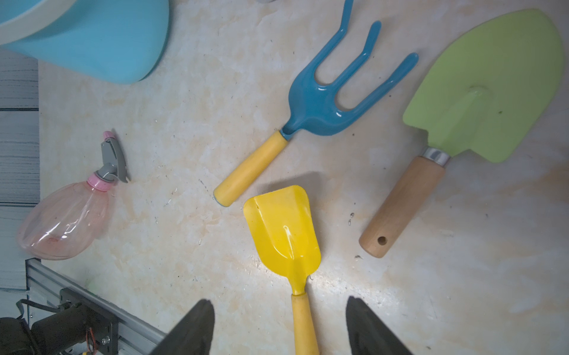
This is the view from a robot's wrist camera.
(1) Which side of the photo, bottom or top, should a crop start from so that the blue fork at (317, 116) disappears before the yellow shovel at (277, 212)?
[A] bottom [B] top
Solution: B
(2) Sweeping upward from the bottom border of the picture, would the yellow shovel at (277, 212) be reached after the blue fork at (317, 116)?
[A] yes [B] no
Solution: B
